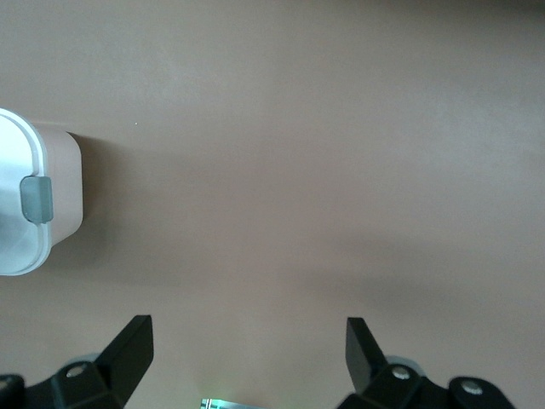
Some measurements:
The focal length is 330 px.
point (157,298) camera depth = 64.7 cm
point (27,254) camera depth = 45.5 cm
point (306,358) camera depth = 67.0 cm
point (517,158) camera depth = 58.4 cm
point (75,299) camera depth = 65.0 cm
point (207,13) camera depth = 54.0 cm
